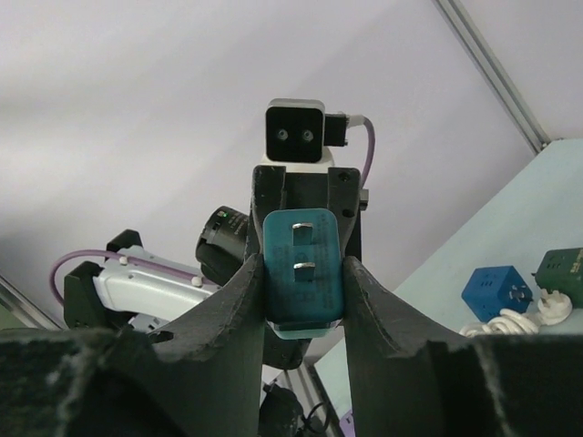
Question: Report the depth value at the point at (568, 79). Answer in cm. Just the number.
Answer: 69.5

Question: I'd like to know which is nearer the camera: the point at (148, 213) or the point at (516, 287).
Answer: point at (516, 287)

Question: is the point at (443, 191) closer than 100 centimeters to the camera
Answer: Yep.

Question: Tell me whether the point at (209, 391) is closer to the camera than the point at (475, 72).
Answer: Yep.

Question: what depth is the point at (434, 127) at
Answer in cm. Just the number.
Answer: 83.9

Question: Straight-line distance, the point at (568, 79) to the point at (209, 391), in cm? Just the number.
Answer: 86.5

